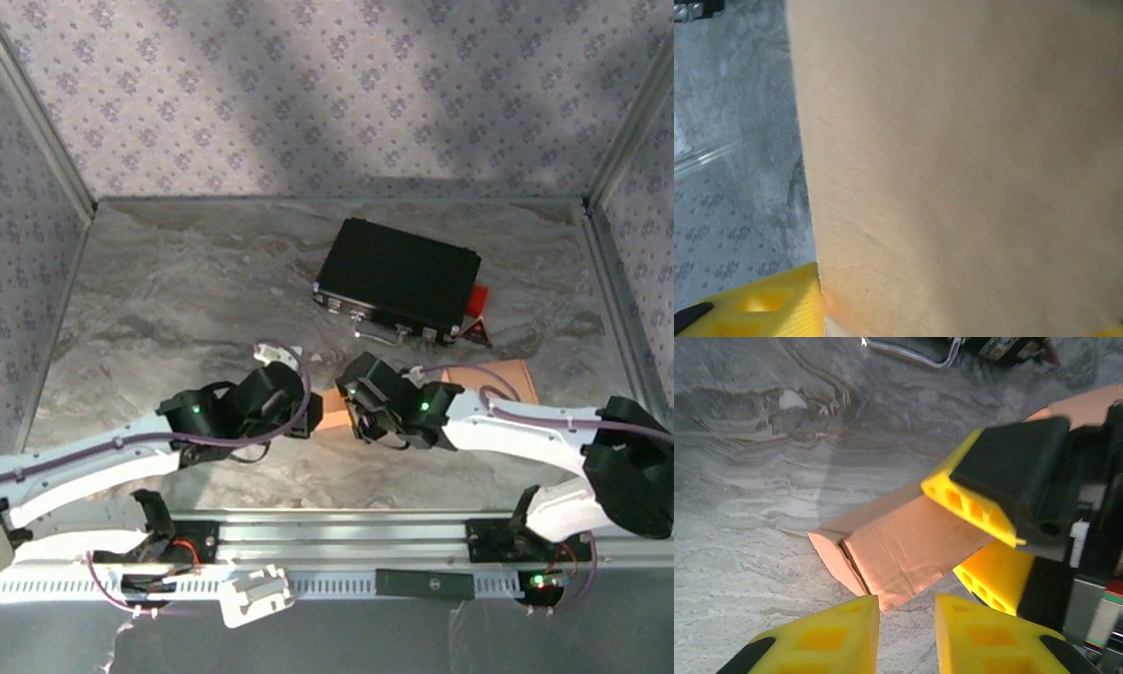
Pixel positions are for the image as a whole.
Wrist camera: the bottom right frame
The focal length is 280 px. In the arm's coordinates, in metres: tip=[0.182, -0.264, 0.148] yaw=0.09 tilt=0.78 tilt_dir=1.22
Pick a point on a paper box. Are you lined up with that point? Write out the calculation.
Paper box: at (910, 544)
Spot straight below the gripper: (838, 589)
Gap right in the image: about 0.015 m
Gap up in the image: about 0.026 m
Image right, in the arm's axes = (cos(yaw), sin(yaw)) = (cos(0.09), sin(0.09)) = (0.996, 0.090)
Image up, in the arm's axes = (-sin(yaw), cos(yaw)) = (-0.090, 0.996)
Move = gap right * image right + gap up * image up = 0.015 * (0.996, 0.090) + 0.026 * (-0.090, 0.996) = (0.013, 0.027) m
Target = tip + move = (0.182, -0.264) + (0.013, 0.027) = (0.195, -0.237) m
Distance to move = sqrt(0.013^2 + 0.027^2) = 0.030 m
Lined up (within 0.02 m)? 0.030 >= 0.02, so no
